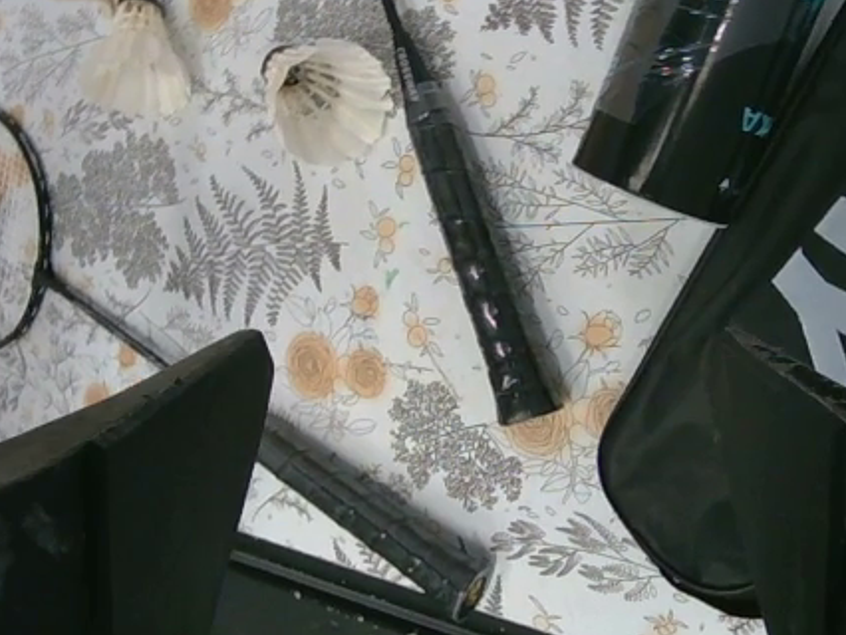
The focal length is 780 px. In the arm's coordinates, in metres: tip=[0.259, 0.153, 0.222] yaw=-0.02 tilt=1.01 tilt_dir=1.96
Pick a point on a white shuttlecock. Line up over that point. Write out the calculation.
White shuttlecock: pixel (330, 100)
Where the gripper would land: (747, 306)
Gap right in the image: about -0.216 m
Gap up in the image: about 0.108 m
Image right, in the arm's axes = (cos(yaw), sin(yaw)) = (cos(-0.02), sin(-0.02)) = (1.000, -0.020)
Image up, in the arm's axes = (-sin(yaw), cos(yaw)) = (0.020, 1.000)
Move = gap right * image right + gap up * image up = -0.216 * (1.000, -0.020) + 0.108 * (0.020, 1.000) = (-0.214, 0.112) m
New position = tip + move = (0.259, 0.153) + (-0.214, 0.112) = (0.045, 0.265) m
Distance to move = sqrt((-0.214)^2 + 0.112^2) = 0.242 m
Already lined up (within 0.02 m)? 0.242 >= 0.02, so no
